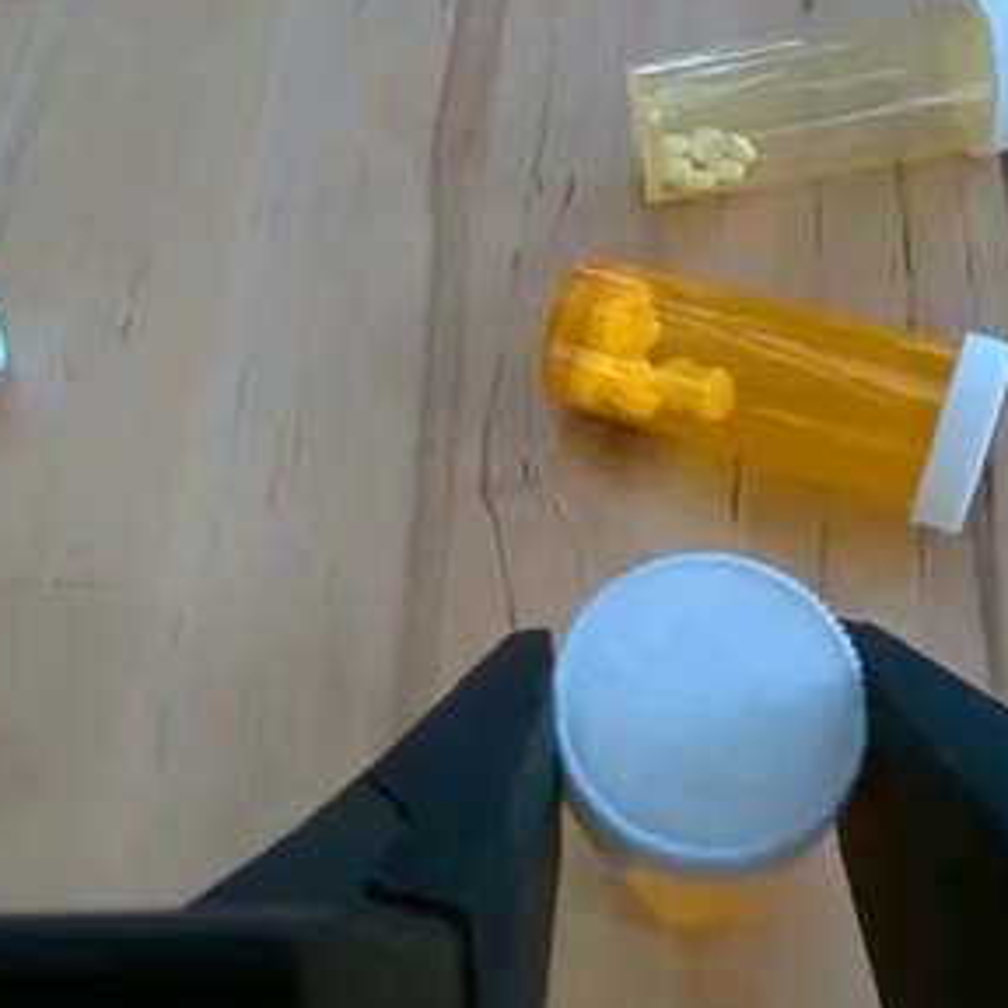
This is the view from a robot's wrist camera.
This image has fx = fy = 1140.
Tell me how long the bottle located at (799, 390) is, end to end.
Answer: 64 millimetres.
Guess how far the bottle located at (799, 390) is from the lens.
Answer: 158 millimetres.
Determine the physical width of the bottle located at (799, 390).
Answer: 23 millimetres.
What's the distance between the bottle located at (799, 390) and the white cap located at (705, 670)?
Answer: 73 millimetres.
